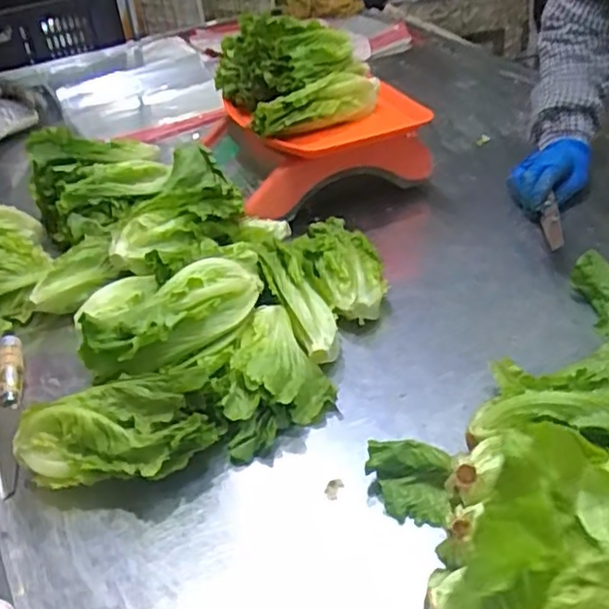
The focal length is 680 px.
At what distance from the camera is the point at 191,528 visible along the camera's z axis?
572mm

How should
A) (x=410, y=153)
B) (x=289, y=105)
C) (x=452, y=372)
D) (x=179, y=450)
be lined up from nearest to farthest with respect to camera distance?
(x=179, y=450), (x=452, y=372), (x=289, y=105), (x=410, y=153)

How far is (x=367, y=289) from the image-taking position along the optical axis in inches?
29.73

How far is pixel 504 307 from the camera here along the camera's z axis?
2.523ft

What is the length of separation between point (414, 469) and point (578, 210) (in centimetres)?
54.5

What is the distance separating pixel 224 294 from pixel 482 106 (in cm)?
74.1

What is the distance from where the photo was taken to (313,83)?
34.54 inches

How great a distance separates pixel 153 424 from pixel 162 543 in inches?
3.89

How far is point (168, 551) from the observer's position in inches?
21.84

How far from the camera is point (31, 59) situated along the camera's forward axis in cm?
148.5

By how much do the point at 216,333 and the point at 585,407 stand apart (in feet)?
1.179

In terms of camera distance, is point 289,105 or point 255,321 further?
point 289,105

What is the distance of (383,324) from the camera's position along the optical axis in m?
0.769

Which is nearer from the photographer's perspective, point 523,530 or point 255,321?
point 523,530

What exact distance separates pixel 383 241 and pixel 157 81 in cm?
71.8

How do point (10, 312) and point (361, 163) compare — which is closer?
point (10, 312)

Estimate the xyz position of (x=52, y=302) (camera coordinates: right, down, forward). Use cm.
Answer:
(-29.7, -0.2, 79.4)

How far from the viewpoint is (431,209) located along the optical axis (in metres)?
0.985

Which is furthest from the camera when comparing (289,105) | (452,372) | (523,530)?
(289,105)

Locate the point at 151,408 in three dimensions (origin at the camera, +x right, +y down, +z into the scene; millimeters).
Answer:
(-134, 91, 590)

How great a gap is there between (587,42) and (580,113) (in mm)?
104

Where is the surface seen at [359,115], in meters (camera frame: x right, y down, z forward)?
(0.077, -0.260, 0.933)

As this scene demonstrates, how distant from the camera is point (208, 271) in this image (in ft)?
2.352
